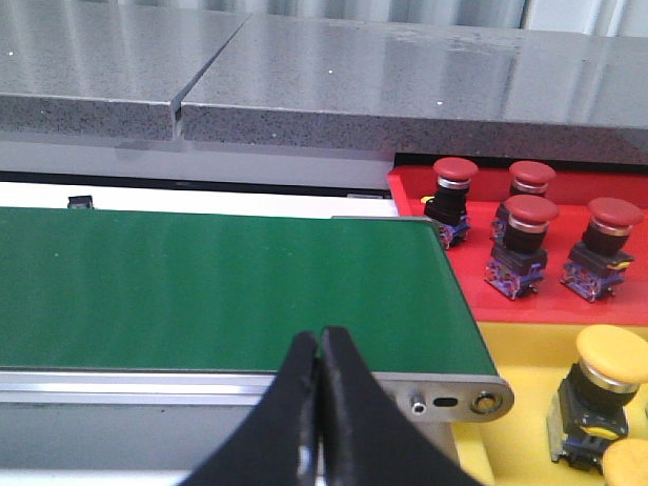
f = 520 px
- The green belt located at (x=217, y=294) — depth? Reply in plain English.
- The z-distance from the camera to the green belt located at (x=217, y=294) is 0.296 m.
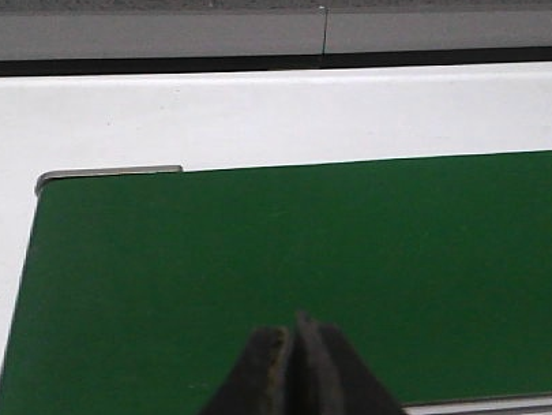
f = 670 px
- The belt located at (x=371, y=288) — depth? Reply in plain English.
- The z-distance from the camera to the belt located at (x=371, y=288) is 0.324 m.
